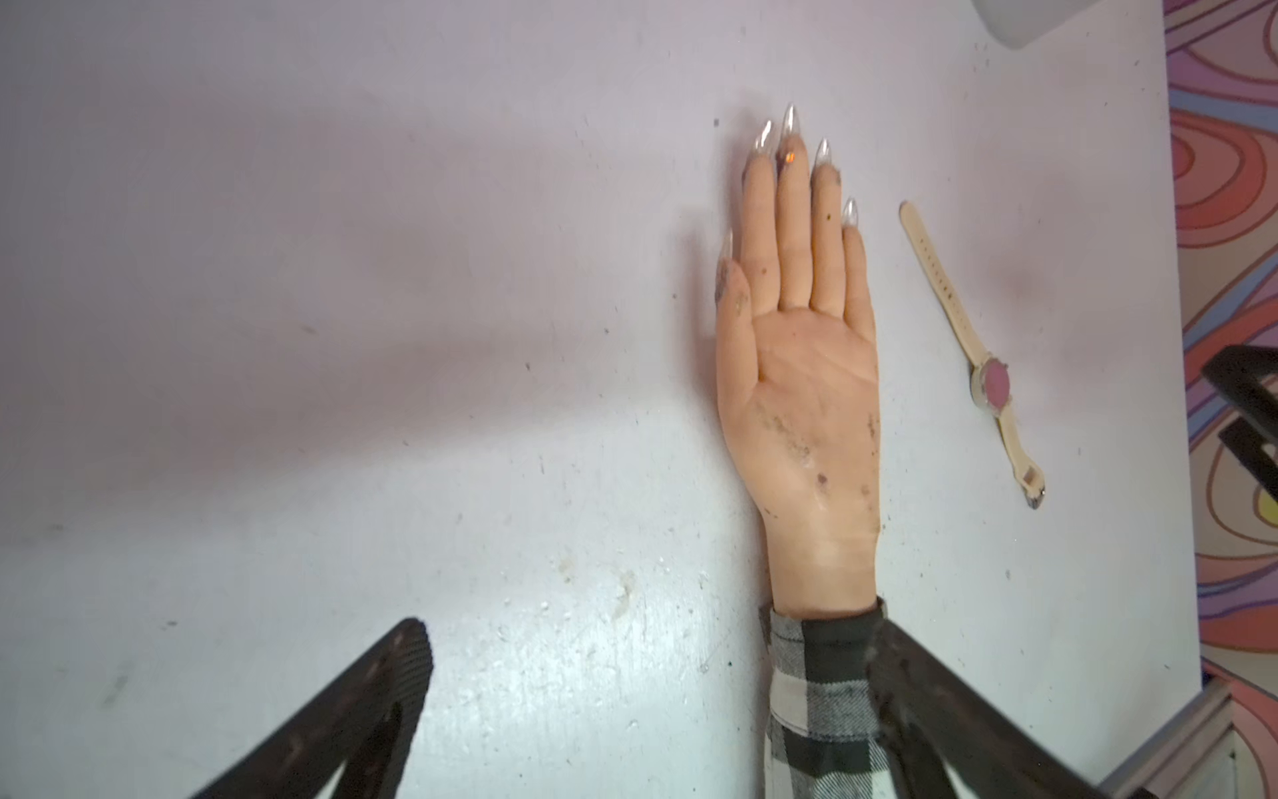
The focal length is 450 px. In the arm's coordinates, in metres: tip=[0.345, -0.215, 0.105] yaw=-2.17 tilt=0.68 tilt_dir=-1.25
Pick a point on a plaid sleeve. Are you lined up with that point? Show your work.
Plaid sleeve: at (815, 700)
Spot straight below the gripper: (540, 543)
Gap right in the picture ≈ 0.103 m
Gap up in the picture ≈ -0.063 m
Picture right, in the arm's axes = (cos(yaw), sin(yaw)) = (cos(-2.17), sin(-2.17)) = (-0.564, -0.826)
Picture up, in the arm's axes = (-sin(yaw), cos(yaw)) = (0.826, -0.564)
Move = gap right × picture right + gap up × picture up = 0.103 × (-0.564, -0.826) + (-0.063) × (0.826, -0.564) = (-0.110, -0.050) m
Goal = tip + move = (0.345, -0.215) + (-0.110, -0.050) = (0.235, -0.265) m
Distance to move = √((-0.110)² + (-0.050)²) = 0.121 m
Lined up (within 0.02 m)? 0.121 ≥ 0.02, so no
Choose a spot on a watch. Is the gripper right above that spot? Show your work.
Watch: at (991, 384)
Spot straight below the gripper: (540, 543)
Gap right in the picture ≈ 0.291 m
Gap up in the picture ≈ 0.064 m
Picture right, in the arm's axes = (cos(yaw), sin(yaw)) = (cos(-2.17), sin(-2.17)) = (-0.564, -0.826)
Picture up, in the arm's axes = (-sin(yaw), cos(yaw)) = (0.826, -0.564)
Move = gap right × picture right + gap up × picture up = 0.291 × (-0.564, -0.826) + 0.064 × (0.826, -0.564) = (-0.111, -0.276) m
Goal = tip + move = (0.345, -0.215) + (-0.111, -0.276) = (0.234, -0.491) m
Distance to move = √((-0.111)² + (-0.276)²) = 0.297 m
Lined up (within 0.02 m)? 0.297 ≥ 0.02, so no
